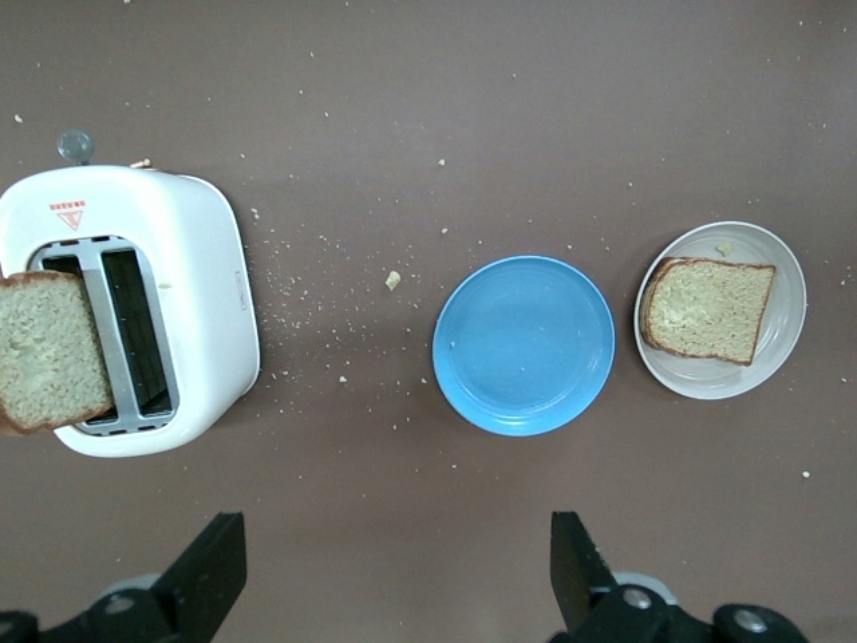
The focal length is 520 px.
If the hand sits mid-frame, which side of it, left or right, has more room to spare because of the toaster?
right
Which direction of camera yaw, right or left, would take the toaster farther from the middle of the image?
right
